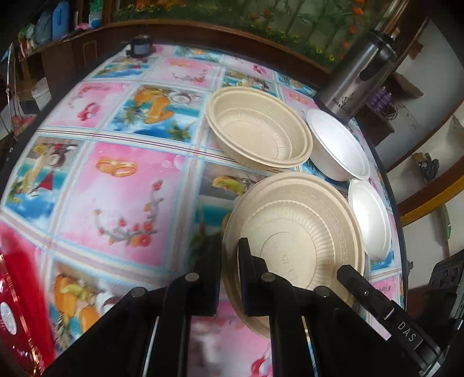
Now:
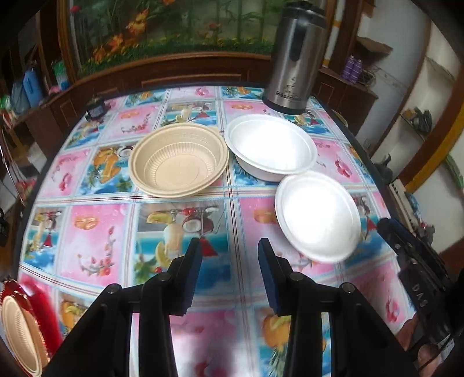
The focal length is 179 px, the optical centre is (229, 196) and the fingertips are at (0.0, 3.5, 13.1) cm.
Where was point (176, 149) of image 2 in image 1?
[245, 115]
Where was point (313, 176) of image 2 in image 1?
[366, 186]
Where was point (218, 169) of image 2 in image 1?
[302, 152]
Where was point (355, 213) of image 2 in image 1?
[389, 228]
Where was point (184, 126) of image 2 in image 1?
[264, 96]
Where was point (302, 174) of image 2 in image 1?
[361, 181]
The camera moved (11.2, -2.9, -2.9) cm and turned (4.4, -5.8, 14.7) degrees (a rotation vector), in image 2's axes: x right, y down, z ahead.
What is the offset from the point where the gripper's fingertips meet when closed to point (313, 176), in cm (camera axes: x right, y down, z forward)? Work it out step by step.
Same point in image 1: (366, 186)
Lens distortion: too large to triangulate
Depth by eye ≈ 23.2 cm
Right of the camera ≈ 11.7 cm
Down from the camera ≈ -2.9 cm
From the fingertips = (right, down, depth) - fingertips = (11.7, -2.9, 23.2) - (0.0, 3.5, 13.1) = (11.7, -6.4, 10.1) cm
If I closed now, would that point be between the fingertips? no
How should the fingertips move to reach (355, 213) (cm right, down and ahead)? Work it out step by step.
Same point in image 1: (389, 228)
Lens distortion: too large to triangulate
Depth by eye ≈ 20.2 cm
Right of the camera ≈ 17.4 cm
Down from the camera ≈ 2.3 cm
From the fingertips = (right, down, depth) - fingertips = (17.4, 2.3, 20.2) - (0.0, 3.5, 13.1) = (17.4, -1.2, 7.1) cm
If I closed now, would that point be between the fingertips? no
